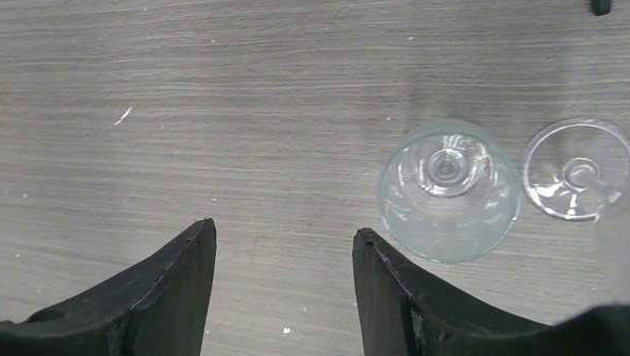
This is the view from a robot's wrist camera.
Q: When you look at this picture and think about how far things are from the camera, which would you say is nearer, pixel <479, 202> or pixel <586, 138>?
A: pixel <479, 202>
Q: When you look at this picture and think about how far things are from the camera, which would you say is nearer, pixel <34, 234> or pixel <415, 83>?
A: pixel <415, 83>
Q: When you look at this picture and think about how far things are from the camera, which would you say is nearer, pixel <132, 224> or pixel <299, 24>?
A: pixel <299, 24>
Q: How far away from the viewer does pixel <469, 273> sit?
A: around 34.2 centimeters
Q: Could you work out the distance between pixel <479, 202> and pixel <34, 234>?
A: around 44.9 centimeters
